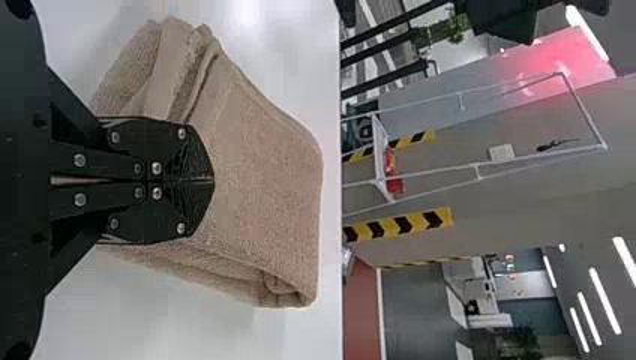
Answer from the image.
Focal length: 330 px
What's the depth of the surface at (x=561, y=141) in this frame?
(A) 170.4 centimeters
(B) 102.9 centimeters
A
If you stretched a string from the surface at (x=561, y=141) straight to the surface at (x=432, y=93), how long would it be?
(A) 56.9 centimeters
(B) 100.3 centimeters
B
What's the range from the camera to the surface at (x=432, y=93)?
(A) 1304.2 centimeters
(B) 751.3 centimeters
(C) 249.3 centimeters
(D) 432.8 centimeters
C
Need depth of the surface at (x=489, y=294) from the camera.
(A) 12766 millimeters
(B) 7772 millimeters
B
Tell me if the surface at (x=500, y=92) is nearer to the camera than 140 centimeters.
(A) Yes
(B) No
B
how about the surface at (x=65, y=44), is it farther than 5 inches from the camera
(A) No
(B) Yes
B
